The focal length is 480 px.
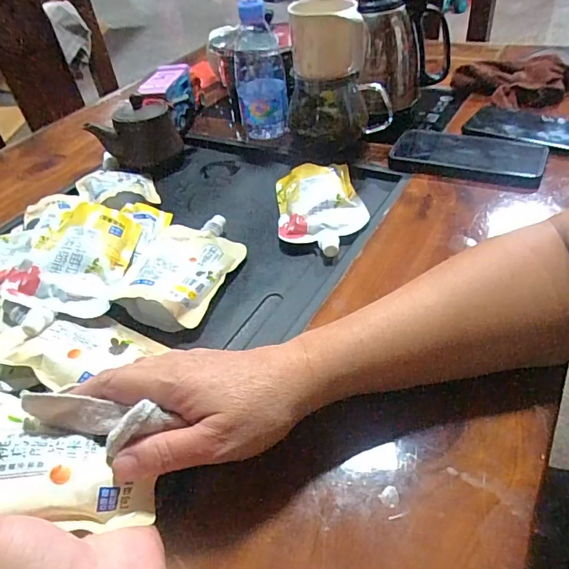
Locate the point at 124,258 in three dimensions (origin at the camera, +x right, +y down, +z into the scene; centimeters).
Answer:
(-15.3, -2.5, 45.6)

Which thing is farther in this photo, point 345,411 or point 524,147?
point 524,147

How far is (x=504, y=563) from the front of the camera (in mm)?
247

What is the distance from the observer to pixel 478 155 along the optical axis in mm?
542

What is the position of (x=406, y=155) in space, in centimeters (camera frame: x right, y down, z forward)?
(14.1, -14.8, 54.8)

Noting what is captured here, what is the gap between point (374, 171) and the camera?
0.56m

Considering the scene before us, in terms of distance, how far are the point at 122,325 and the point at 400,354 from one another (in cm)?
24.1

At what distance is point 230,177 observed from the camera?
605mm

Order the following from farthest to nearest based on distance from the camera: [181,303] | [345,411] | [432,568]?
[181,303]
[345,411]
[432,568]

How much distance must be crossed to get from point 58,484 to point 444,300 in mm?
245

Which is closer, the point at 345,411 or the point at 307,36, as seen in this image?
the point at 345,411

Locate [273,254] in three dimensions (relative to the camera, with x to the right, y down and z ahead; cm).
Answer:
(-1.1, -3.0, 48.2)

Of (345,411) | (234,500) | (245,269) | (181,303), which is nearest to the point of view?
(234,500)

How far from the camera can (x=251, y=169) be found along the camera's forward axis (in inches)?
24.07

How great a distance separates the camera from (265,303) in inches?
17.05

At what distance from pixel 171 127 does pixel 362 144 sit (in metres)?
0.25

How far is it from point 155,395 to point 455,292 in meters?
0.20

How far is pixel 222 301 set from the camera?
43.8 cm

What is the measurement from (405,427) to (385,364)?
5.1 cm

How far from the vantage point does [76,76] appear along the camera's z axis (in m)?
1.27

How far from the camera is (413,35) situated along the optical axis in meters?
0.67

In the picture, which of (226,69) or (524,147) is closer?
(524,147)

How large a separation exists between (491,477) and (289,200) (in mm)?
331
